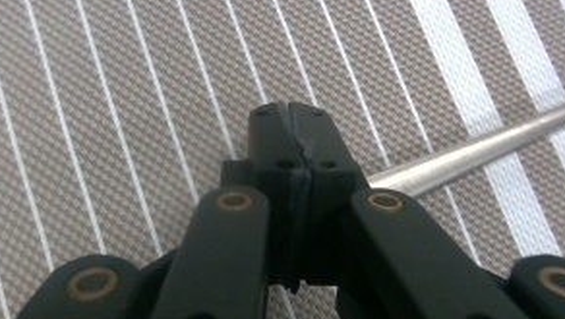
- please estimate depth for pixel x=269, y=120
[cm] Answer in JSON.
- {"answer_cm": 10}
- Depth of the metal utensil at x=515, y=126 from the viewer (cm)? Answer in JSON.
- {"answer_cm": 12}
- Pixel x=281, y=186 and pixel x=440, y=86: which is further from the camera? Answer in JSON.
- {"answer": "pixel x=440, y=86"}
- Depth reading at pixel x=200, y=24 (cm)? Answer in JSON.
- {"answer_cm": 11}
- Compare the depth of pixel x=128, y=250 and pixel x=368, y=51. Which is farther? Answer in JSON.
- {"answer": "pixel x=368, y=51"}
